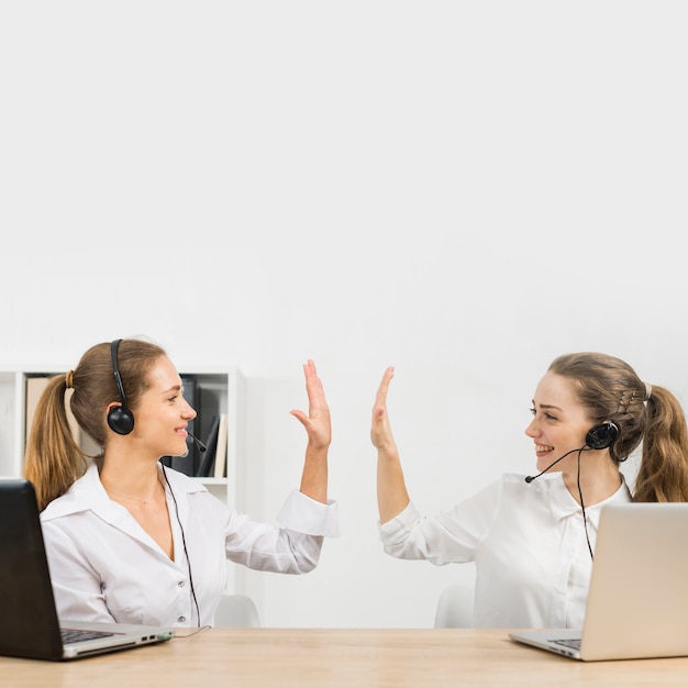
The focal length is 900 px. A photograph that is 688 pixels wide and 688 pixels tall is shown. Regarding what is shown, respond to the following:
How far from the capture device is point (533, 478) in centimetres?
235

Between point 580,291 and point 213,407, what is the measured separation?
5.31 ft

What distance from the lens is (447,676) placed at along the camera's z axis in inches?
54.0

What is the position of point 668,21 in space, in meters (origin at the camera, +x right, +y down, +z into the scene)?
(1.40, -1.39, 3.87)

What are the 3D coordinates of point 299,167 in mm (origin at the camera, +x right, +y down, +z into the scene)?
(-194, -768, 3918)

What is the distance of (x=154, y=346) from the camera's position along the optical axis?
2.31 metres

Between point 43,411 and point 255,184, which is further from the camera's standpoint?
point 255,184

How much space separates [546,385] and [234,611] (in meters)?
1.11

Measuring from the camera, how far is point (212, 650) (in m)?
1.54

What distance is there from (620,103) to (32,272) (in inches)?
104

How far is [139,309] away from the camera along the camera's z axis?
389cm

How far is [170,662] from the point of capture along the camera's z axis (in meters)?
1.46

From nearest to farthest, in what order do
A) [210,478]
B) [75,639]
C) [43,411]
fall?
[75,639]
[43,411]
[210,478]

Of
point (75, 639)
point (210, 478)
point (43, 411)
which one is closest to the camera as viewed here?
point (75, 639)

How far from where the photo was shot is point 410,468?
3.77 meters

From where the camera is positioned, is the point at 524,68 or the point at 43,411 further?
the point at 524,68

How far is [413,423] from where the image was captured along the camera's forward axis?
3.79 meters

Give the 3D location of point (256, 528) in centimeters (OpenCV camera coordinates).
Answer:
(-23, 48, 233)

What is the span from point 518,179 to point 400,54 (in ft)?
2.46

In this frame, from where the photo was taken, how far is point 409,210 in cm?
388

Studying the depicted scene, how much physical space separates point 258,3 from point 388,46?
0.60 m

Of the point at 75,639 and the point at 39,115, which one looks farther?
the point at 39,115

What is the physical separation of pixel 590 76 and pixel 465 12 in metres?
0.61
